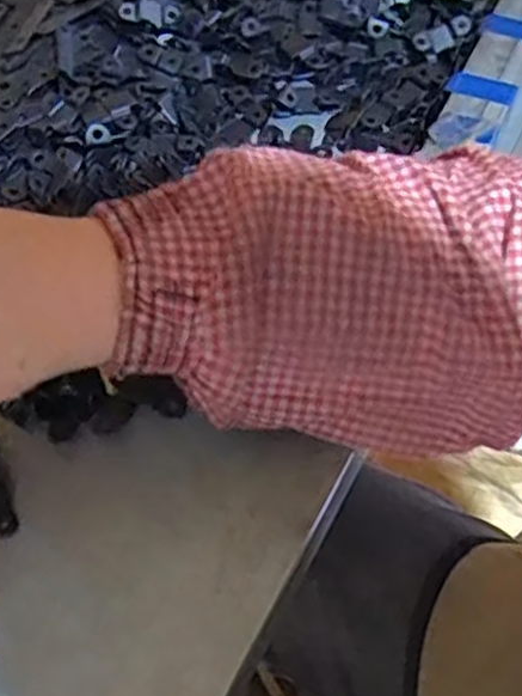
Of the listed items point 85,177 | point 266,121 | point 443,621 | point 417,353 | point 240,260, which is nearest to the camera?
point 240,260

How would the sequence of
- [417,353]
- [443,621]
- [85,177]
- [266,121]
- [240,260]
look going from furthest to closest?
[443,621]
[266,121]
[85,177]
[417,353]
[240,260]

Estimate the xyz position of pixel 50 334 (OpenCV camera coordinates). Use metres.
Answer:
(-0.063, -0.004, 0.247)

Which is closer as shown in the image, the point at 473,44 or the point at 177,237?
the point at 177,237

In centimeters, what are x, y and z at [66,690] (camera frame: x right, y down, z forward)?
(-6.3, 11.0, 27.1)

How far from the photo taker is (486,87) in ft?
1.320

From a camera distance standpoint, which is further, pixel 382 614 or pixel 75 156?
pixel 382 614

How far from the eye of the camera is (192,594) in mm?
288

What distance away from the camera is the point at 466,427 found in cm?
30.1

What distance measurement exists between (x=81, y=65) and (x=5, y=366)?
22.6 cm

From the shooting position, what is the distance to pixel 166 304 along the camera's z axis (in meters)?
0.255

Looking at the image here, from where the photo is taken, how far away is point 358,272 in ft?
0.881

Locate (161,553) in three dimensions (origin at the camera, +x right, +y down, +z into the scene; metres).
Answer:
(-0.035, 0.073, 0.297)

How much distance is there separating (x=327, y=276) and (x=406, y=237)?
0.098 feet

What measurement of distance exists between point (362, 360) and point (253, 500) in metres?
0.070

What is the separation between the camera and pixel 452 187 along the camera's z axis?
29.1 cm

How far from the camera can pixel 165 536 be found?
0.300 meters

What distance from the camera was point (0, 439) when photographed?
1.038 feet

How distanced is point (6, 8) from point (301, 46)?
0.165 metres

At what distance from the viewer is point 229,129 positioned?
0.409m

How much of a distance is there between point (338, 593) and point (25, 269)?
1.057 feet

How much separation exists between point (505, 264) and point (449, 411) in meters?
0.056

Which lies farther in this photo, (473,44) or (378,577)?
(378,577)
